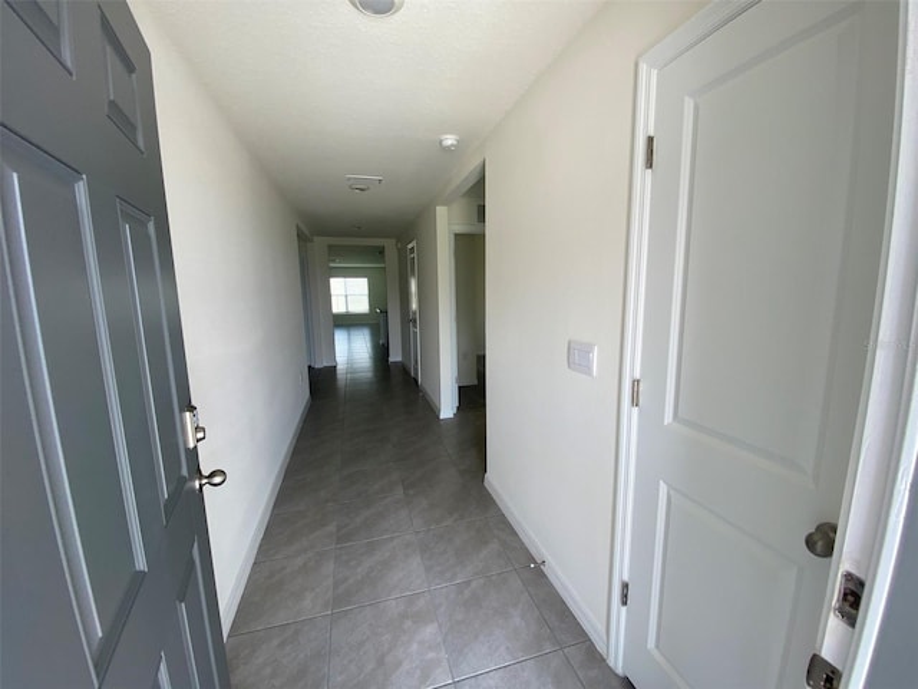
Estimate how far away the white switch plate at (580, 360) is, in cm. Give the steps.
Endpoints: (582, 341), (582, 374)
True size ≈ 13.1 cm
Size in the image = 374 - 341 = 33 px
Focal length ≈ 380 px
Depth = focal length · true size / size in the image = 380 · 13.1 / 33 = 150.8 cm
